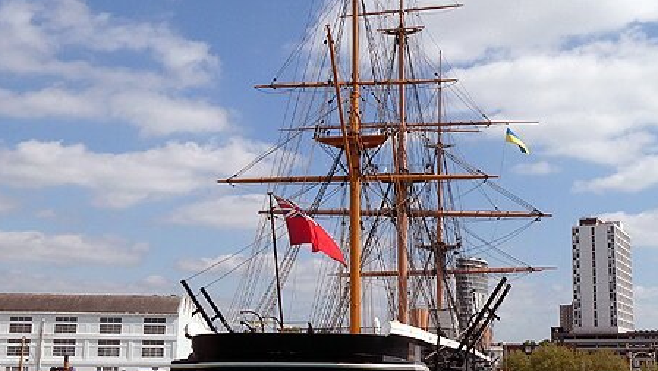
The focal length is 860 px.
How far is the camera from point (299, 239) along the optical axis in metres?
36.9

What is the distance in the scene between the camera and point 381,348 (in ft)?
117

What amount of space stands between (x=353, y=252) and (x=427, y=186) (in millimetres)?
34161

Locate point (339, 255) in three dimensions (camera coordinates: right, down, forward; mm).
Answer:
(485, 3161, 38451)

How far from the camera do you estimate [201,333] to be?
3817 centimetres

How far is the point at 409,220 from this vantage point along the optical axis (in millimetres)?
64428

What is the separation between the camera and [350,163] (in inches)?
1765

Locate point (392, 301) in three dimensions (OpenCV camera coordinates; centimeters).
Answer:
(507, 929, 6832)

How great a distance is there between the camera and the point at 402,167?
7014cm

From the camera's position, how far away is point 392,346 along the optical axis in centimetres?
3621

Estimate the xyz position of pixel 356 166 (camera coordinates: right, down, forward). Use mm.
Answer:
(1484, -982, 44854)

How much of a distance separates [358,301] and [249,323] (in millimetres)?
6195

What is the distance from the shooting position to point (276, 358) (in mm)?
34992

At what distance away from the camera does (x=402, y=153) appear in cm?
7122
